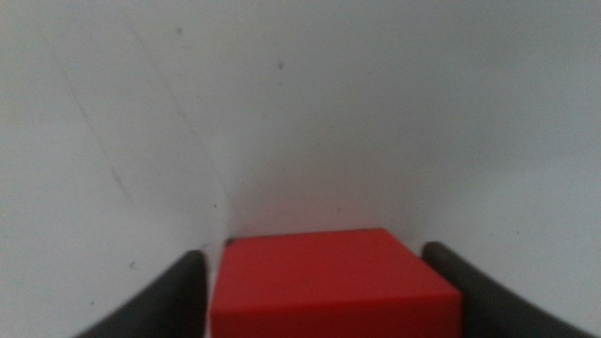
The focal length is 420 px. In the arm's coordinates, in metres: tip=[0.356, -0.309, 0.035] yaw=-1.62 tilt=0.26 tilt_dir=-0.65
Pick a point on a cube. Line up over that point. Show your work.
Cube: pixel (334, 287)
Spot straight below the gripper: (314, 279)
Offset right in the picture ≈ 0.001 m
Offset up in the picture ≈ 0.007 m
Picture right, in the arm's axes = (cos(yaw), sin(yaw)) = (cos(-1.62), sin(-1.62)) = (-0.049, -0.999)
Picture up, in the arm's axes = (-sin(yaw), cos(yaw)) = (0.999, -0.049)
Move = offset right × picture right + offset up × picture up = 0.001 × (-0.049, -0.999) + 0.007 × (0.999, -0.049) = (0.007, -0.001) m
Target = tip + move = (0.356, -0.309) + (0.007, -0.001) = (0.363, -0.310) m
Length of the move = √(0.007² + (-0.001)²) = 0.007 m
Lined up before moving (within 0.02 m)? 0.007 < 0.02, so yes
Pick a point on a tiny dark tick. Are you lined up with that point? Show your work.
Tiny dark tick: pixel (215, 206)
Spot straight below the gripper: (314, 279)
Offset right in the picture ≈ -0.027 m
Offset up in the picture ≈ 0.019 m
Picture right, in the arm's axes = (cos(yaw), sin(yaw)) = (cos(-1.62), sin(-1.62)) = (-0.049, -0.999)
Picture up, in the arm's axes = (-sin(yaw), cos(yaw)) = (0.999, -0.049)
Move = offset right × picture right + offset up × picture up = -0.027 × (-0.049, -0.999) + 0.019 × (0.999, -0.049) = (0.020, 0.026) m
Target = tip + move = (0.356, -0.309) + (0.020, 0.026) = (0.376, -0.283) m
Length of the move = √(0.020² + 0.026²) = 0.033 m
Lined up (within 0.02 m)? 0.033 ≥ 0.02, so no
